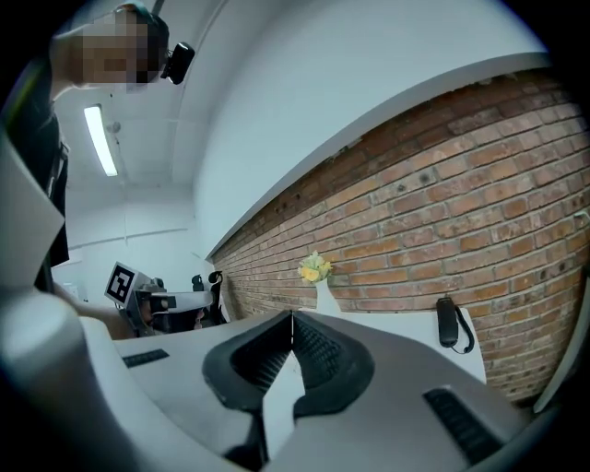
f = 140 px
Q1. how far away is the surface at (343, 159) from the camera in this shot
(Unit: cm)
A1. The surface at (343, 159) sits 51.2 centimetres from the camera.

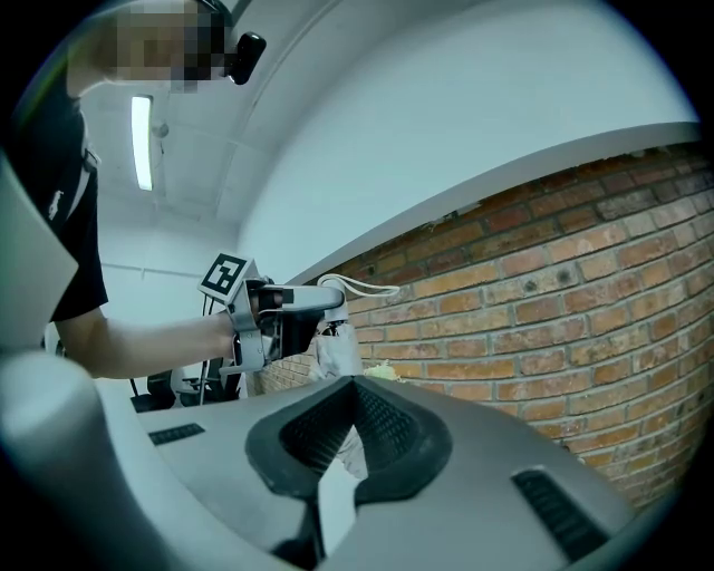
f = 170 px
Q2. how far away is the surface at (470, 416) from the camera in this shot
(Unit: cm)
A2. The surface at (470, 416) sits 5.1 centimetres from the camera.

